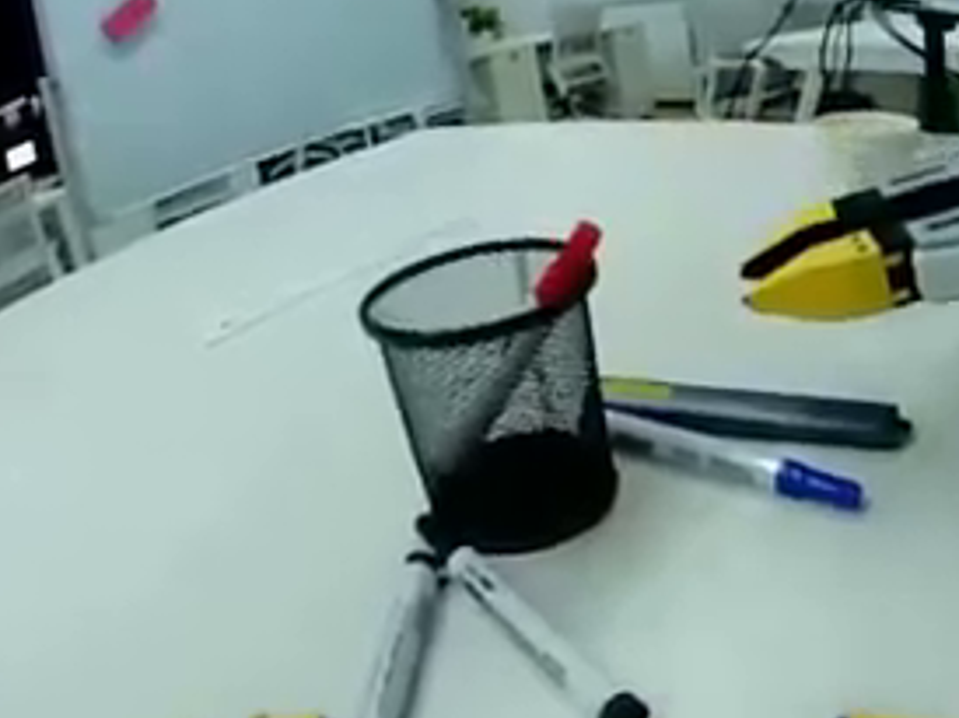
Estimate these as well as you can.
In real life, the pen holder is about 13 centimetres long.
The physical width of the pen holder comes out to 7 centimetres.
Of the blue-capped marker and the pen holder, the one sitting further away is the blue-capped marker.
